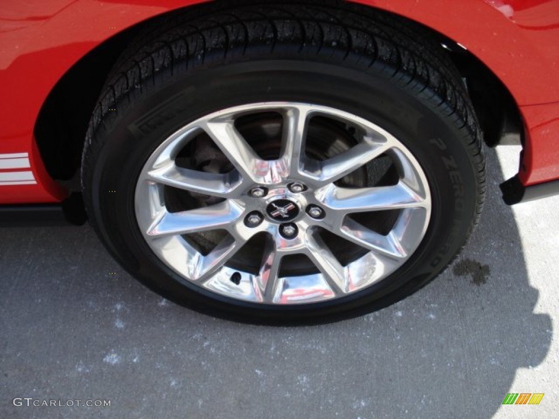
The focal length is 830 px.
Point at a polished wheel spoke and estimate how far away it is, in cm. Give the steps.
Location: (372, 198)
Edge pixels: (320, 199), (423, 198)
Apparent span = sqrt((423 - 320)^2 + (199 - 198)^2) = 103 px
Actual span ≈ 17.4 cm
Depth = focal length * actual span / apparent span = 830 * 17.4 / 103 = 140.2 cm
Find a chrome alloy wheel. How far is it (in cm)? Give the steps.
Location: (282, 207)
Edge pixels: (135, 203), (429, 209)
Apparent span = sqrt((429 - 135)^2 + (209 - 203)^2) = 294 px
Actual span ≈ 50.7 cm
Depth = focal length * actual span / apparent span = 830 * 50.7 / 294 = 143.1 cm
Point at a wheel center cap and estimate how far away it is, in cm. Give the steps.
Location: (282, 210)
Edge pixels: (266, 210), (298, 211)
Apparent span = sqrt((298 - 266)^2 + (211 - 210)^2) = 32 px
Actual span ≈ 5.5 cm
Depth = focal length * actual span / apparent span = 830 * 5.5 / 32 = 142.7 cm
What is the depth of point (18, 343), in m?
1.558
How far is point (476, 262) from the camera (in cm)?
169.3
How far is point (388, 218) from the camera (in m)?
1.510
